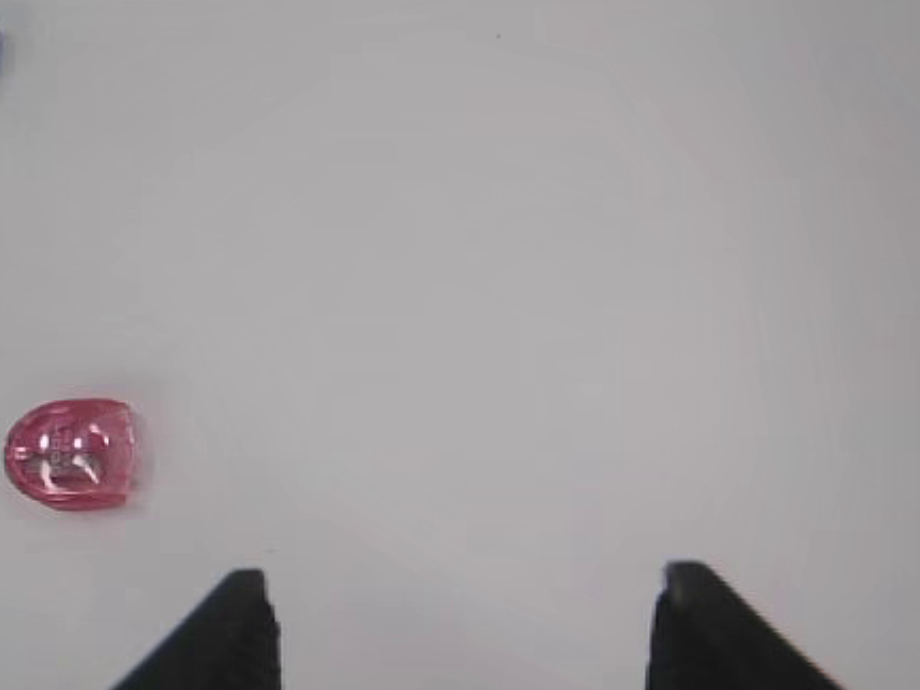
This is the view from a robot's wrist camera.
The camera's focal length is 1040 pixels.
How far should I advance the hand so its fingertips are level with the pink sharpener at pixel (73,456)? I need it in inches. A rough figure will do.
Still 9 in.
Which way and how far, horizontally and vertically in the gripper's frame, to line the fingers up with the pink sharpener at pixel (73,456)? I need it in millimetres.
Move the gripper 127 mm to the left and 98 mm down.
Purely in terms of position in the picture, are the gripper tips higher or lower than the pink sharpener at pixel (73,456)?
The gripper tips are lower in the picture.
